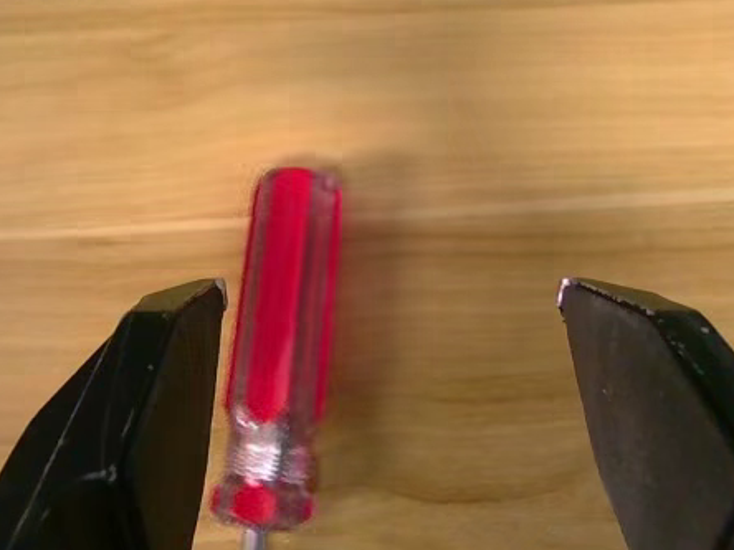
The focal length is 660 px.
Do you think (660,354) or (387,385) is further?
(387,385)

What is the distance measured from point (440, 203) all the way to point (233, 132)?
0.061 meters

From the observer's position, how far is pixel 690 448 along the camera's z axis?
7.2cm

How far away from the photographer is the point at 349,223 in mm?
173

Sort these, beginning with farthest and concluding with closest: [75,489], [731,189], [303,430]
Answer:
[731,189], [303,430], [75,489]

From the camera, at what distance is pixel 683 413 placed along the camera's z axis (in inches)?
2.87

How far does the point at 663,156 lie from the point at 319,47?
101mm

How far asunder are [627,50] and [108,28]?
155mm

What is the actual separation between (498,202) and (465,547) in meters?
0.084

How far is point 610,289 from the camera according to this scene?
96 mm

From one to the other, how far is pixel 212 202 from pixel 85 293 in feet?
0.135

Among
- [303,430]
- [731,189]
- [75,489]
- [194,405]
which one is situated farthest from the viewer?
[731,189]

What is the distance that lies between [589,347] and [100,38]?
0.563 ft

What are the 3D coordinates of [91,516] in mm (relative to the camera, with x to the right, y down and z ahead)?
(-27, 23, 63)

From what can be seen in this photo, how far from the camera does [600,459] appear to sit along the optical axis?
95 millimetres

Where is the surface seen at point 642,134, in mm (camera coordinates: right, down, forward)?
(75, -38, 177)

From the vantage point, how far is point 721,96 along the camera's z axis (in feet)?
0.591

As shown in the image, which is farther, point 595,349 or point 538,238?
point 538,238

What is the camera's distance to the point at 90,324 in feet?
0.549

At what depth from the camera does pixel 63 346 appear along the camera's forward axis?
166 millimetres

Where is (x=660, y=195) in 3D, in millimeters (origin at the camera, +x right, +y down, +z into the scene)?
(77, -21, 173)

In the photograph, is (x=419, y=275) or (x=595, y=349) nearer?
(x=595, y=349)

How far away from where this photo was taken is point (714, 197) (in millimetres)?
172
